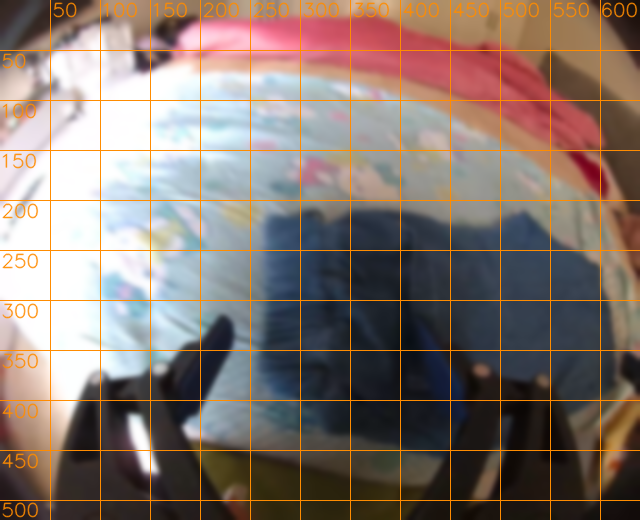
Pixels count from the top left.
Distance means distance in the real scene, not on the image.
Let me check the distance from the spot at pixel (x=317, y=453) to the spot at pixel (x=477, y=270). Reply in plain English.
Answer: Looks like 18.7 centimeters.
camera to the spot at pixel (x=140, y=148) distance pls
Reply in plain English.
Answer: 26.0 centimeters from the camera.
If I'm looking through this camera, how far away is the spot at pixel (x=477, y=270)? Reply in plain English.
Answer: Close to 18.2 centimeters.
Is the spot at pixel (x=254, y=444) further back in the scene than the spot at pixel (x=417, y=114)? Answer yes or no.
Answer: no
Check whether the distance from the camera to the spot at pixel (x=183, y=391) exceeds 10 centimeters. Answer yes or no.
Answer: no
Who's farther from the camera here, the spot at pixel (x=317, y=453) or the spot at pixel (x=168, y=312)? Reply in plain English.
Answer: The farther one is the spot at pixel (x=168, y=312).
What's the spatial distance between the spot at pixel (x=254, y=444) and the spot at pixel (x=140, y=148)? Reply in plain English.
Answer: It's about 37.6 centimeters.
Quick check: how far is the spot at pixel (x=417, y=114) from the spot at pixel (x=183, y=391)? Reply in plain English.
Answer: Around 48.3 centimeters.
